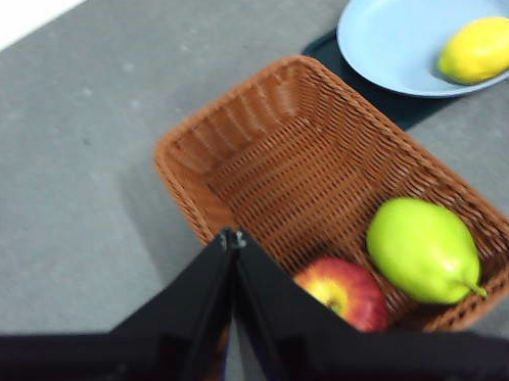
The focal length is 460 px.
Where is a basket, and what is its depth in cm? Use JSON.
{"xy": [205, 170], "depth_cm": 49.3}
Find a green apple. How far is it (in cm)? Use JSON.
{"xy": [423, 249], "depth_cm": 32.0}
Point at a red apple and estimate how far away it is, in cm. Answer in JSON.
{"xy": [343, 293], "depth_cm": 32.4}
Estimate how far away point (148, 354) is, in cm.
5.4
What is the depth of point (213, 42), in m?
0.623
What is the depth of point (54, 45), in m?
0.716
